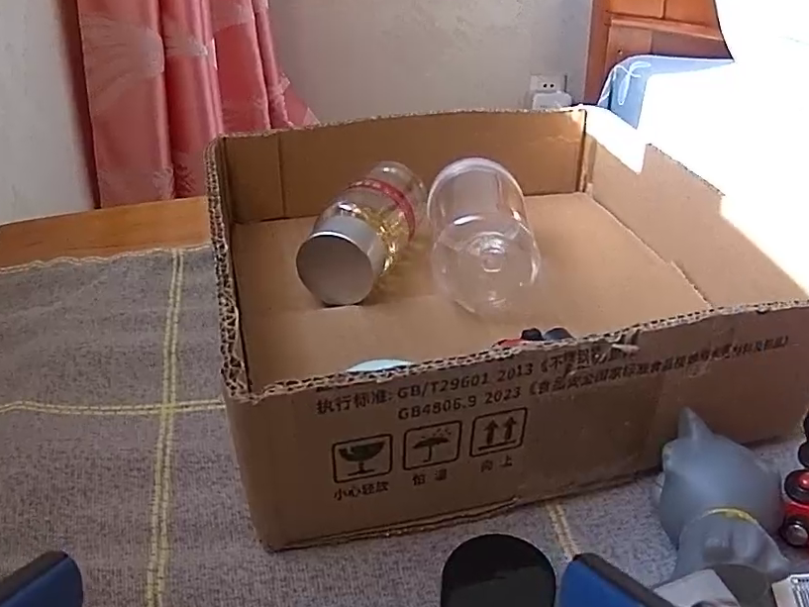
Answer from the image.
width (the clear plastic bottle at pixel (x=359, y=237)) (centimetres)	4.2
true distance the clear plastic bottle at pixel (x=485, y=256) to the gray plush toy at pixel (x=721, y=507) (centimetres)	16.9
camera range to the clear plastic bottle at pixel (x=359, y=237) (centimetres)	34.4
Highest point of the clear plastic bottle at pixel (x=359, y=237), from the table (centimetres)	5.6
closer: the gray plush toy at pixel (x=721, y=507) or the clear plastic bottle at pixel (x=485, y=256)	gray plush toy
